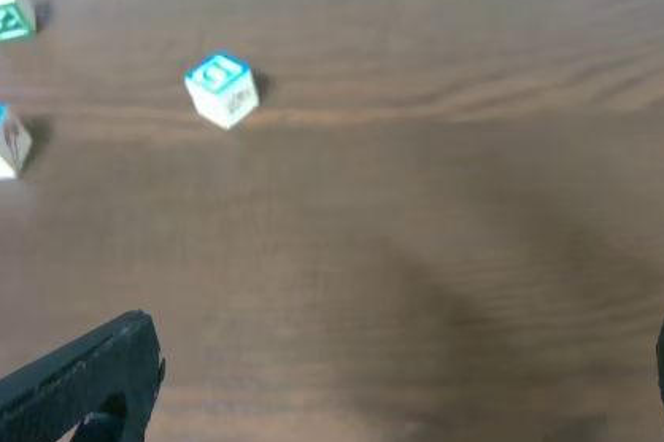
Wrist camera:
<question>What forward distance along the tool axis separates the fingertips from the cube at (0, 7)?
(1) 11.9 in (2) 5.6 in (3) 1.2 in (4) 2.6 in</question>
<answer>1</answer>
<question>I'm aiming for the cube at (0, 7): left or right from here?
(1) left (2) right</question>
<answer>1</answer>
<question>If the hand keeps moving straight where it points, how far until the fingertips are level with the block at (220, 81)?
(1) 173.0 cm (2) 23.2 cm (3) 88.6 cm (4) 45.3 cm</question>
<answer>2</answer>
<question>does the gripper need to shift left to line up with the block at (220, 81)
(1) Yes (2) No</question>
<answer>1</answer>
